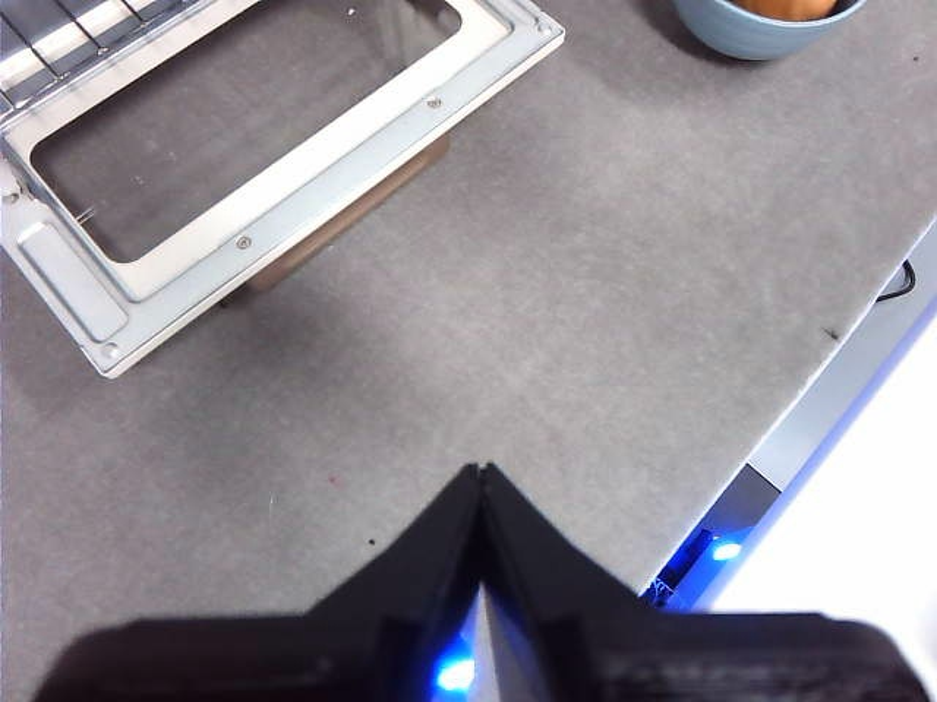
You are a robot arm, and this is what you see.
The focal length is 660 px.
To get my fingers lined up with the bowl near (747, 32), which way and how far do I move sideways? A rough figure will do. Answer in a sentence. The lateral offset of the bowl near (747, 32) from the gripper fingertips is 15 cm to the right.
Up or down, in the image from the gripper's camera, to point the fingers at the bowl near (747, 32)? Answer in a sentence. In the camera picture, the jaws need to travel toward the bowl near (747, 32) by going up.
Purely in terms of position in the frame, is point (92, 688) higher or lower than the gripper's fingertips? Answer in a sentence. In the frame, point (92, 688) appears lower than the gripper's fingertips.
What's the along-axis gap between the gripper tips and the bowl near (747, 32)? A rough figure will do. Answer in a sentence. The gripper's remaining advance to be level with the bowl near (747, 32) is 31 cm.
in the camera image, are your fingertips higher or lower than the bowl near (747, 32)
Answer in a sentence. In the camera image, the fingertips appear lower than the bowl near (747, 32).
